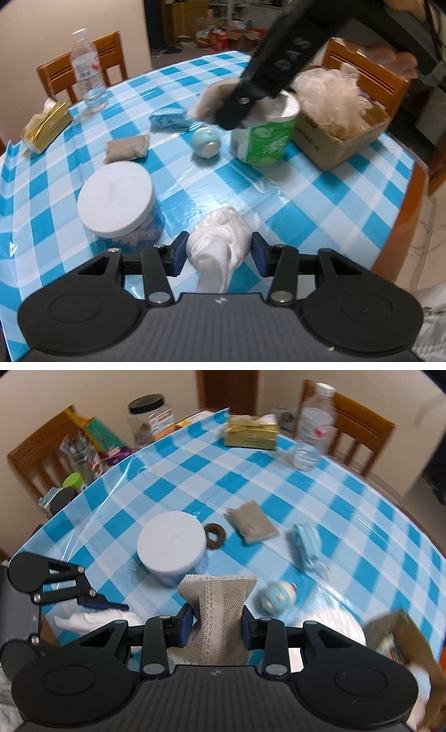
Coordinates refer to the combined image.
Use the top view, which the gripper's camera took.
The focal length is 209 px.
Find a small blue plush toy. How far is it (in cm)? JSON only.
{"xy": [206, 143], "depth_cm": 30.2}
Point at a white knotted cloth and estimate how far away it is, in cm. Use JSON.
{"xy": [220, 239], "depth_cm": 12.1}
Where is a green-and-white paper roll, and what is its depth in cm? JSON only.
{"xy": [262, 139], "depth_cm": 27.7}
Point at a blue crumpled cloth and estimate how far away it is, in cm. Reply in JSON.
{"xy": [167, 120], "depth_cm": 36.3}
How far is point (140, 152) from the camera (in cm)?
32.0
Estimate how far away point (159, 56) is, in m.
2.660
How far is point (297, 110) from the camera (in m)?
0.260
